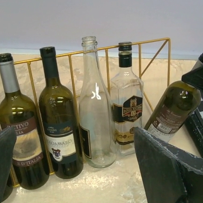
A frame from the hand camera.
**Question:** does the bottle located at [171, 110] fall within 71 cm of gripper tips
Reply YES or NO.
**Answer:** YES

